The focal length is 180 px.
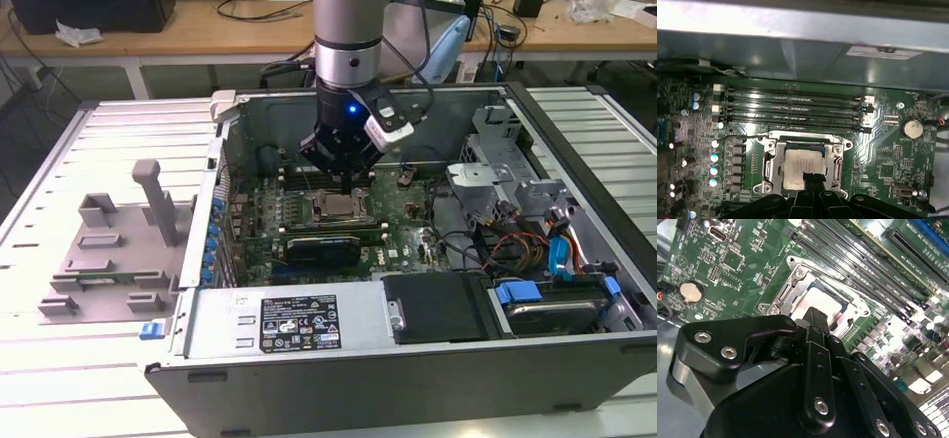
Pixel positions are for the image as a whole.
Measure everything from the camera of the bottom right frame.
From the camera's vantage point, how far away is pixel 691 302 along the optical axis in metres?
0.185

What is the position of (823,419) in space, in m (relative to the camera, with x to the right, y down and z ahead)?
(0.007, 0.031, 0.061)

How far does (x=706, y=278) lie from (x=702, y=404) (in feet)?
0.473

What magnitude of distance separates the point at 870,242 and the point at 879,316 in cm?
7.8

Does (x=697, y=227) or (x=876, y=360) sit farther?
(x=876, y=360)

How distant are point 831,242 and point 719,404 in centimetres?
15.3

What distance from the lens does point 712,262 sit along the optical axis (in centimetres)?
16.9

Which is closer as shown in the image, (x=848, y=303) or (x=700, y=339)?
(x=700, y=339)

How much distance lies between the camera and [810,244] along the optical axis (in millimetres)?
160

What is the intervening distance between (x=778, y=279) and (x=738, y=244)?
4.7cm

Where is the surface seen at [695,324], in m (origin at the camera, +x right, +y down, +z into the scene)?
(-0.045, -0.001, 0.076)

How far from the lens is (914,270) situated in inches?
6.87

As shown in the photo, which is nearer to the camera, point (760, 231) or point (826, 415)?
point (826, 415)

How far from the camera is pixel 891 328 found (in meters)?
0.205

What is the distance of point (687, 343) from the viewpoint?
67 mm

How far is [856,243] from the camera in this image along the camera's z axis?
0.528 feet

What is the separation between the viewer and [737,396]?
0.204 feet
